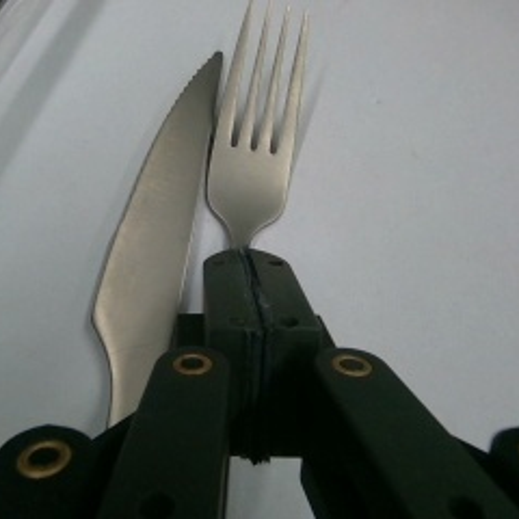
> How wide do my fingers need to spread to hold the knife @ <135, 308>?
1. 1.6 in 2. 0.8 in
2
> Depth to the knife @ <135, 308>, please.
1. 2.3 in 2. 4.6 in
2
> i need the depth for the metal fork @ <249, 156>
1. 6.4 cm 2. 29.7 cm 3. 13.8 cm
3
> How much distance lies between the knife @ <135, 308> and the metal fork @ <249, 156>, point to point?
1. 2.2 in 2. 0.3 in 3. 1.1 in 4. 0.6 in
1
